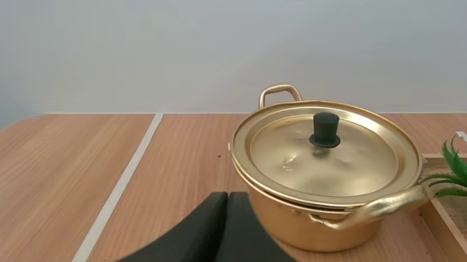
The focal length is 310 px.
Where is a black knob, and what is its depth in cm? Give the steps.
Position in the image: (324, 137)
Edges: (325, 112), (325, 147)
Size in pixels = 147 - 112 = 35 px
Real size ≈ 3.1 cm
Depth = focal length * real size / size in pixels = 310 * 3.1 / 35 = 27.5 cm
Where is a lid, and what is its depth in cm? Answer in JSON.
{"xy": [342, 157], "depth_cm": 26.7}
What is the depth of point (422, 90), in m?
0.48
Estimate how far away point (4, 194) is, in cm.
33.2
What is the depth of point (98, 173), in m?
0.36
